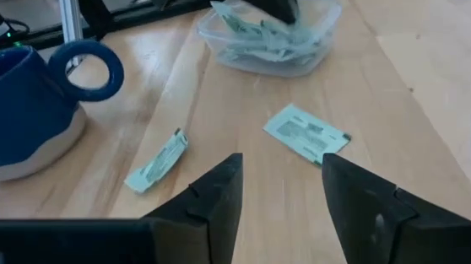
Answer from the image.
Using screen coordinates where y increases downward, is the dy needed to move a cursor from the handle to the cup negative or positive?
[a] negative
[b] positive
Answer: [b]
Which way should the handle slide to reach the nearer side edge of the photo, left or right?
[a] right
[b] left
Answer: [b]
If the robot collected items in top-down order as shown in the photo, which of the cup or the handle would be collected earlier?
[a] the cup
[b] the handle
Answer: [b]
